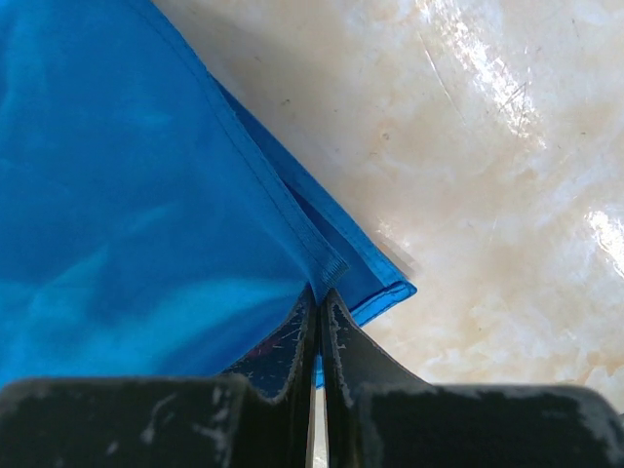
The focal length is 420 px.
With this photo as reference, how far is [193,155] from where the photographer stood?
153mm

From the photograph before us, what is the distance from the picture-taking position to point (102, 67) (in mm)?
143

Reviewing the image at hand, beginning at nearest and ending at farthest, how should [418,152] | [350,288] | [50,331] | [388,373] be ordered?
1. [388,373]
2. [418,152]
3. [350,288]
4. [50,331]

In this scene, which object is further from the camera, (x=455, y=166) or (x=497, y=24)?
(x=455, y=166)

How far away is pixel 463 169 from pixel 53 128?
0.488 feet

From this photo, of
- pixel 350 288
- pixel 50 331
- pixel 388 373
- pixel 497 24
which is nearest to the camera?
pixel 388 373

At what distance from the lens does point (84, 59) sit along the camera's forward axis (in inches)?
5.58

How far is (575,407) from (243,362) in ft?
0.207

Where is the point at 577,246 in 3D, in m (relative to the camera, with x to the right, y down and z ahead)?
(0.108, 0.005, 0.165)

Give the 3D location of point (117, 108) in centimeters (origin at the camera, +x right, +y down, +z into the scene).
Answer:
(-6.7, -4.3, 14.9)

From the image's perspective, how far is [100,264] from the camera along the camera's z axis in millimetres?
177

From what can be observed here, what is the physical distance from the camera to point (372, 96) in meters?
0.144

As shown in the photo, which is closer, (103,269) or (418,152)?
(418,152)

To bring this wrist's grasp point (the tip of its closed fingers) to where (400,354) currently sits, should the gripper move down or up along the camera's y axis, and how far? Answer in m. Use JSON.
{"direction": "down", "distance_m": 0.035}

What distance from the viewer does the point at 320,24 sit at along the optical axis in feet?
0.444

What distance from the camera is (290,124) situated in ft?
0.494

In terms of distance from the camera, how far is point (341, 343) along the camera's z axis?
0.304 ft

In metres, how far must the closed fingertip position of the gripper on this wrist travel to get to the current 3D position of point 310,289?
0.007

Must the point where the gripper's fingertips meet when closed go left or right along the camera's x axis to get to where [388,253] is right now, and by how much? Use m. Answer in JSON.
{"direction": "right", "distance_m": 0.028}

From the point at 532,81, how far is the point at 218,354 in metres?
0.163

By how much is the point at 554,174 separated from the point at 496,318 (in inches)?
2.68

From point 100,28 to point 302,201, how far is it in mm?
86

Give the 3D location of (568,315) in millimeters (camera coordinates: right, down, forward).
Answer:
(114, 36, 180)

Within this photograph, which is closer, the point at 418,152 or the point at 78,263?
the point at 418,152

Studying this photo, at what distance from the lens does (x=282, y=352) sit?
0.289ft

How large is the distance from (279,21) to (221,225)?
75 millimetres

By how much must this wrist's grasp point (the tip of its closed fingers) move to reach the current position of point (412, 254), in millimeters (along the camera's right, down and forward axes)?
(38, -13, 23)
